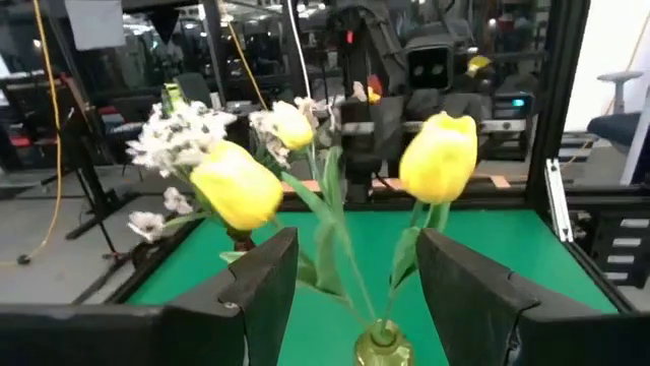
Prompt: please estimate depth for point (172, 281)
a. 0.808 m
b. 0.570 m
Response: b.

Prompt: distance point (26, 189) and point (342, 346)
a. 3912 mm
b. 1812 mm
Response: a.

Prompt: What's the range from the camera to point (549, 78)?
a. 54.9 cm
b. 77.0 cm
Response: a.

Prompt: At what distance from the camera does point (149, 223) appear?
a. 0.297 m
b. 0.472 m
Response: a.

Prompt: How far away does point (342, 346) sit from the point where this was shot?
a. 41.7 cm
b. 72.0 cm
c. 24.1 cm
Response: a.

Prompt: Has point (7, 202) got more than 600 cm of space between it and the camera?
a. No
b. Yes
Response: a.

